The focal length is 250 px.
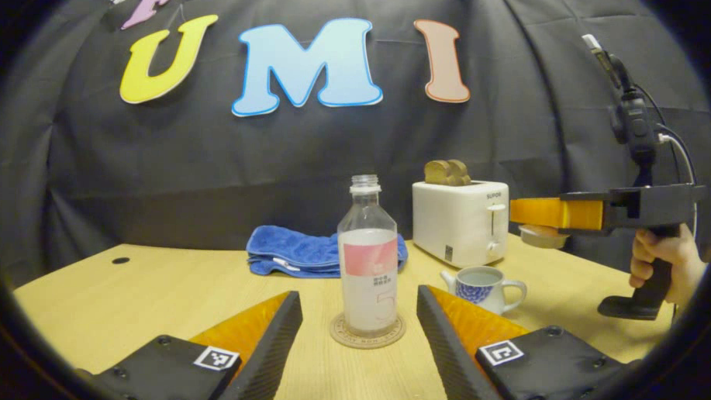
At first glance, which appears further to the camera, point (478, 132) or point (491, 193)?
point (478, 132)

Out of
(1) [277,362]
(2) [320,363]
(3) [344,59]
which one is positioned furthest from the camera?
(3) [344,59]

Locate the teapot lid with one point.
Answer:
[540,236]

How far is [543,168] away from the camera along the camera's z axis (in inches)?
24.13

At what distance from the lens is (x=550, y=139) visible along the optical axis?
591 millimetres

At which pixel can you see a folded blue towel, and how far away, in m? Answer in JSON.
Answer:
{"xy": [303, 253], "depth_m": 0.551}

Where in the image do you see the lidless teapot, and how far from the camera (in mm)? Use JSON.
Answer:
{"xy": [483, 287], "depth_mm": 248}

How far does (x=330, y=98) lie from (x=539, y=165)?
658mm

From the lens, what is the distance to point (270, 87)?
1.720 feet

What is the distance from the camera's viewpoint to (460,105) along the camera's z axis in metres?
0.584

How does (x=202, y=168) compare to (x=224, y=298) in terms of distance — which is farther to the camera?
(x=202, y=168)

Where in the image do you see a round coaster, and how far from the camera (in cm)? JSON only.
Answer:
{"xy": [367, 333], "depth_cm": 26.9}

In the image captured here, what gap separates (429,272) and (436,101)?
0.473 m

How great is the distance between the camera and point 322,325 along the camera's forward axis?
0.314 m

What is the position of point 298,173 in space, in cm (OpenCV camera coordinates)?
(-13.4, -7.1, 57.3)

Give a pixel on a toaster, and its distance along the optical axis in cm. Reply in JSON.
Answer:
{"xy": [460, 222], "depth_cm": 43.0}

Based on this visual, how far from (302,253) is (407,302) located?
0.279 meters

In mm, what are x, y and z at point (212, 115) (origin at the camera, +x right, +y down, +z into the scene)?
(-362, -235, 515)

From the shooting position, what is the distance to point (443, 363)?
0.084 meters

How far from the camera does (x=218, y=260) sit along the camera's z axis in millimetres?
550

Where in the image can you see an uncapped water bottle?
(368,267)

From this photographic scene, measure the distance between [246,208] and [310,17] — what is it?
0.614 metres

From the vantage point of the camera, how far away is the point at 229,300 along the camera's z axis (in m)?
0.369
